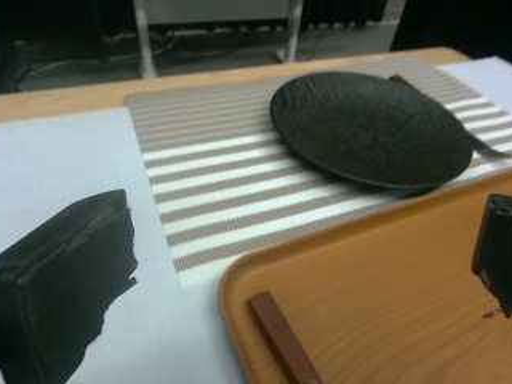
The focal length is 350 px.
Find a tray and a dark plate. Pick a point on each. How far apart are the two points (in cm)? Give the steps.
Tray: pixel (396, 319), depth ≈ 22.4 cm
Dark plate: pixel (368, 130), depth ≈ 37.4 cm
Difference across the image ≈ 15.1 cm
Depth difference = 37.4 - 22.4 = 15.0 cm
Distance = √(difference across the image² + depth difference²) = √(15.1² + 15.0²) = 21.3 cm
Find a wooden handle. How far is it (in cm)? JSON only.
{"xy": [274, 324], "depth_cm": 20.8}
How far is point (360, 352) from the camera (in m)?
0.206
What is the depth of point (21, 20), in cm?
148.9
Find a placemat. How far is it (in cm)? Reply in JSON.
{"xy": [244, 200], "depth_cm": 29.1}
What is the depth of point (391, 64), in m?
0.529
